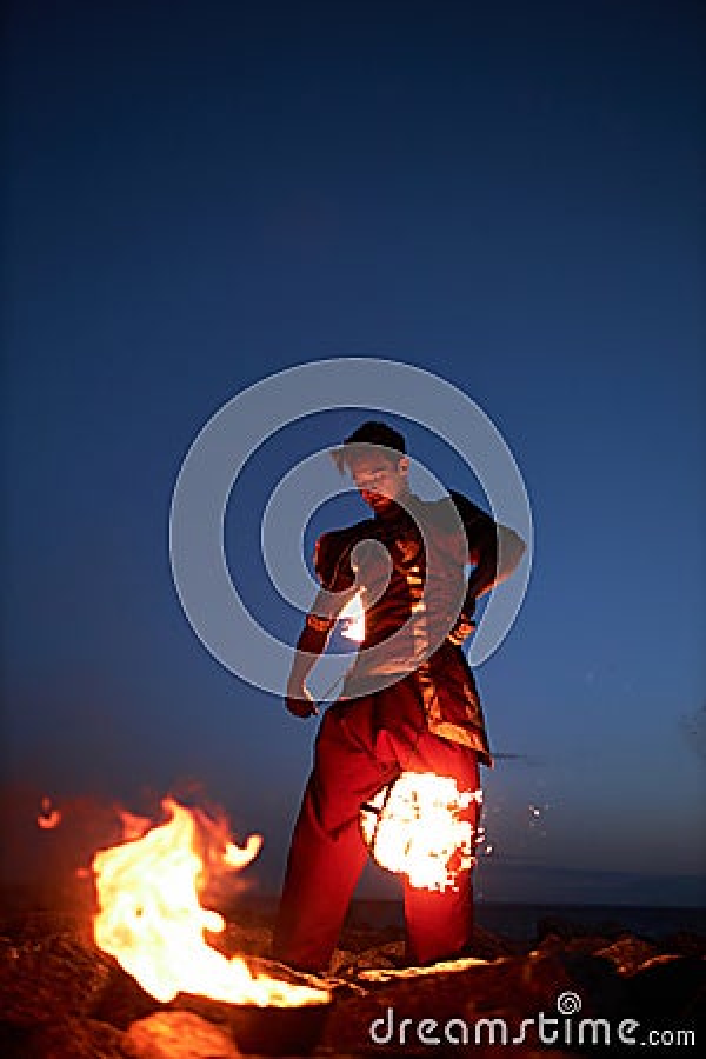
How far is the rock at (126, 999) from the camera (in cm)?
416.4
